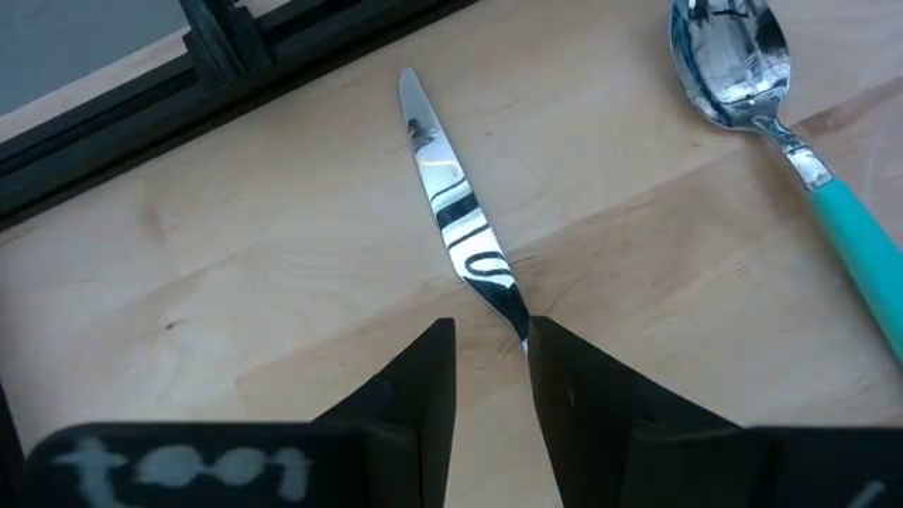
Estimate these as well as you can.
If you faced the camera, which of your ears, right or left, would be farther from the spoon near (790, 141)? Format: JSON Answer: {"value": "right"}
If the spoon near (790, 141) tows the blade near (459, 225) behind it, which way is the pair heading in the image, right or left? Format: JSON Answer: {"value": "right"}
